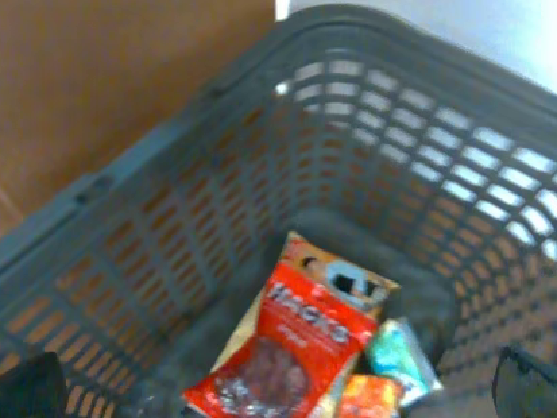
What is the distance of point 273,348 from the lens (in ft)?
1.352

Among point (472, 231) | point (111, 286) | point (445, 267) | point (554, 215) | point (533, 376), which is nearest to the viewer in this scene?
point (533, 376)

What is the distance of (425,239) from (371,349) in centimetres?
13.1

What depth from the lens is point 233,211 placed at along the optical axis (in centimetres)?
42.1

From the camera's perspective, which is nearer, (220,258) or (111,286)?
(111,286)

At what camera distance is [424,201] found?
17.34 inches

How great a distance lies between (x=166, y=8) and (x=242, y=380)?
0.387 m

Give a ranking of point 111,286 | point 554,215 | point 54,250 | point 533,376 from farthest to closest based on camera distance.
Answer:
point 554,215 > point 111,286 > point 54,250 > point 533,376

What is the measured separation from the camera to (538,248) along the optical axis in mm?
354

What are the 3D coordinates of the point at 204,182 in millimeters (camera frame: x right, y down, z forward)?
(-60, -21, 359)

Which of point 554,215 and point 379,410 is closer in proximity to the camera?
point 554,215

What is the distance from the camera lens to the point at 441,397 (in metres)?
0.374

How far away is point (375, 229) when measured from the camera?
0.514 metres

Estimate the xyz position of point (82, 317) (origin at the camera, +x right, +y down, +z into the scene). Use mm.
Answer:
(-141, 78, 315)

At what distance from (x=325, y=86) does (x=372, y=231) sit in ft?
0.613

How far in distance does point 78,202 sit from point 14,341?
3.75 inches

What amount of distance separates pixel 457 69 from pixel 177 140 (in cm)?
21.9

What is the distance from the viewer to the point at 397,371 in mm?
416

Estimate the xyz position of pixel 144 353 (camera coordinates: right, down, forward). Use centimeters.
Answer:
(-12.6, 13.8, 41.2)

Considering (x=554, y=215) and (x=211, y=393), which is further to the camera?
(x=211, y=393)

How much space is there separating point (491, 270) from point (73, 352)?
14.62 inches

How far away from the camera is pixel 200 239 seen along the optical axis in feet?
1.294

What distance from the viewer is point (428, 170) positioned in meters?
0.416
